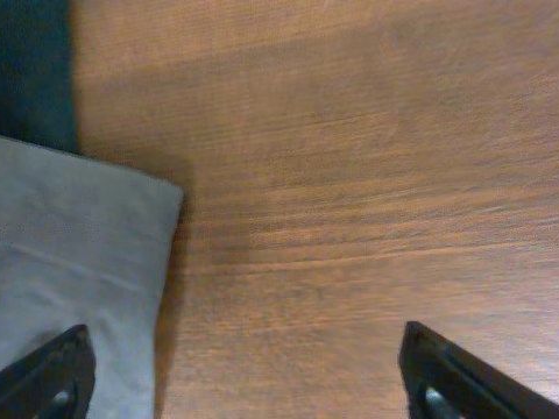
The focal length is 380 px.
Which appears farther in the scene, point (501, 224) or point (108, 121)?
point (108, 121)

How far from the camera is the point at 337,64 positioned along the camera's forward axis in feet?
0.604

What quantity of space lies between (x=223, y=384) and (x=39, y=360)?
111mm

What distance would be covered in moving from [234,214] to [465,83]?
4.77 inches

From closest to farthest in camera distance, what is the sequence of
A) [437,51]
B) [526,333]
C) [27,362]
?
[27,362] → [526,333] → [437,51]

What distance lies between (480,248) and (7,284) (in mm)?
209

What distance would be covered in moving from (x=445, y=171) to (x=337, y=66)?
0.070 metres

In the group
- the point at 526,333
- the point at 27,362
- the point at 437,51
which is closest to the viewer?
the point at 27,362

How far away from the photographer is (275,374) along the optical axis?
166 millimetres

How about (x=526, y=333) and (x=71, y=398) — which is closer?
(x=71, y=398)

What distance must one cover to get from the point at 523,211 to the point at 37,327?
216mm

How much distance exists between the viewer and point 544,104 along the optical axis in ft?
0.567

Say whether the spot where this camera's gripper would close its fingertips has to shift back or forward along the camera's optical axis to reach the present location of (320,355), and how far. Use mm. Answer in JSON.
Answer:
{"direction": "forward", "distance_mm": 71}

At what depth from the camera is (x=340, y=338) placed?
16.6 cm

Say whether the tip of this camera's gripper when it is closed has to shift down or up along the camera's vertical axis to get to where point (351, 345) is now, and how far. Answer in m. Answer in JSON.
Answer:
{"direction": "down", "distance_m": 0.025}

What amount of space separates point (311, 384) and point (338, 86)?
13.6cm

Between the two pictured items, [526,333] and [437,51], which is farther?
[437,51]

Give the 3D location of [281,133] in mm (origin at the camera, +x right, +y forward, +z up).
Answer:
(0, 182, 37)

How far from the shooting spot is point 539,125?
172 mm

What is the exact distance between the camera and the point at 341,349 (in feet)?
0.543

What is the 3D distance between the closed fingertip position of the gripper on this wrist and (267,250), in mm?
81

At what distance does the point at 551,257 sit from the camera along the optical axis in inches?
6.44

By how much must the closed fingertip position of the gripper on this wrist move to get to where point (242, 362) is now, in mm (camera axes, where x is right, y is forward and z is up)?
(-8, 73, -35)

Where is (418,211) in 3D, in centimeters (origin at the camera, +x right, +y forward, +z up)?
(6.1, 17.1, -0.1)

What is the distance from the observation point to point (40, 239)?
16.4cm

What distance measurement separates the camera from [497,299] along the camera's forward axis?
6.41 inches

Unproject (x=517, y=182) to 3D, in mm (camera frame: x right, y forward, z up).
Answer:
(102, 169, 12)
